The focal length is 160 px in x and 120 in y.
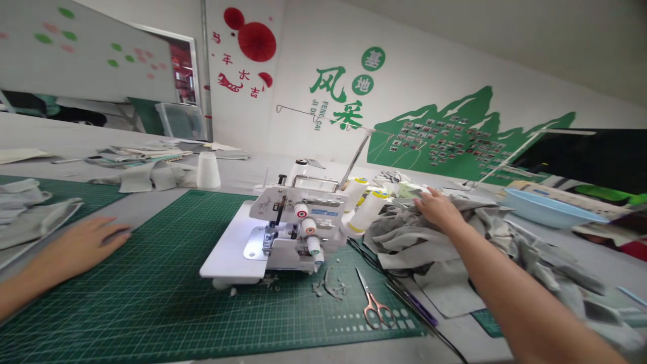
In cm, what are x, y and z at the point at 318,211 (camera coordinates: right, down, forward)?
(0.5, 7.2, 28.2)

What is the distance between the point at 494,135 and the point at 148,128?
6.719 metres

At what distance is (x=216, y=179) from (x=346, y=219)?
51.5 centimetres

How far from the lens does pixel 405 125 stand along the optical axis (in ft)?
10.064

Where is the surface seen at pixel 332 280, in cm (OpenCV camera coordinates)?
(3.7, 28.3, 33.7)

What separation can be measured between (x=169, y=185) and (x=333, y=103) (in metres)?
2.869

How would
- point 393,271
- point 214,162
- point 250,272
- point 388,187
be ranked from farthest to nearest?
point 388,187 → point 214,162 → point 393,271 → point 250,272

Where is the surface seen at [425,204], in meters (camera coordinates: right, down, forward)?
(0.284, 0.080, 0.401)

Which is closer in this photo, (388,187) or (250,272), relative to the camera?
(250,272)

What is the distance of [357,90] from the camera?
255.8cm

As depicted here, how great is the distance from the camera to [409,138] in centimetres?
339.8

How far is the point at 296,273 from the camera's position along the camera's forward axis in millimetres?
345

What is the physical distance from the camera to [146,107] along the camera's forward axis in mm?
1856

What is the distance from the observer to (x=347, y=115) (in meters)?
2.794

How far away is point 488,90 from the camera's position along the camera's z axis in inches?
112.24

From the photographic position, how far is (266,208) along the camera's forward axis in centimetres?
26.5

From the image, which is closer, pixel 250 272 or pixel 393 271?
pixel 250 272

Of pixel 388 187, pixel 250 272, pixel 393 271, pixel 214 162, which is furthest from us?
pixel 388 187

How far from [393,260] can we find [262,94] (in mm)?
2922

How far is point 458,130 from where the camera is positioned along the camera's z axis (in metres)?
3.448

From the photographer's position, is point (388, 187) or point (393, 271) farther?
point (388, 187)

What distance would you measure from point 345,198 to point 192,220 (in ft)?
1.417

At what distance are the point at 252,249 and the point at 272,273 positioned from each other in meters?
0.120
